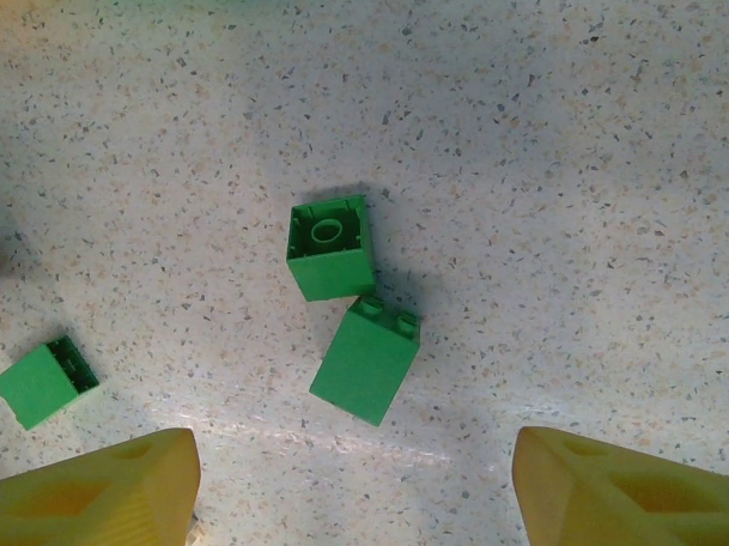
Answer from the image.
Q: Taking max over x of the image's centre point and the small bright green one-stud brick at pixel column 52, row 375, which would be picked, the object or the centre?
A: the centre
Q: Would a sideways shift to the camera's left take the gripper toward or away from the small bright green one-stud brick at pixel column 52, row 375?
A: toward
